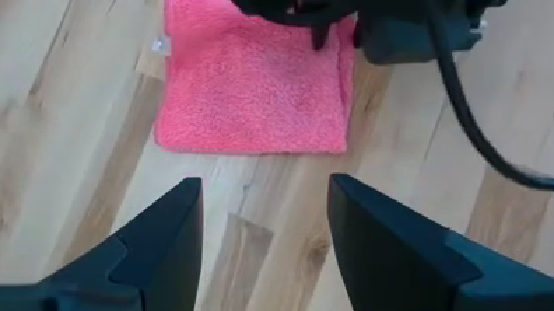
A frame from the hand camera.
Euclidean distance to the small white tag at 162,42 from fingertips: 13 inches
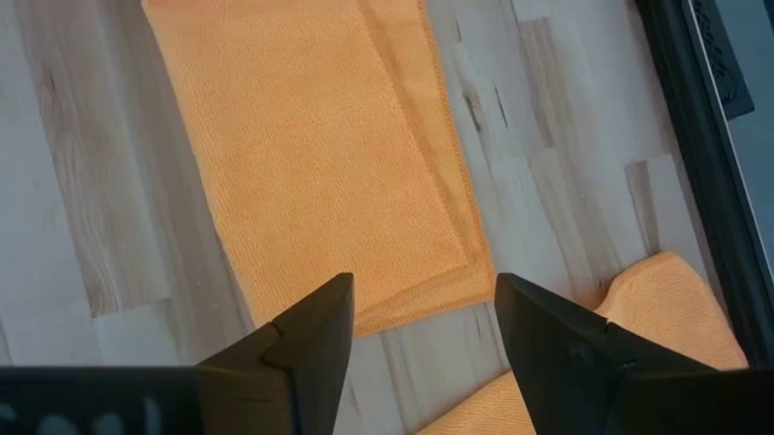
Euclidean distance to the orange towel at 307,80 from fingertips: 7 inches
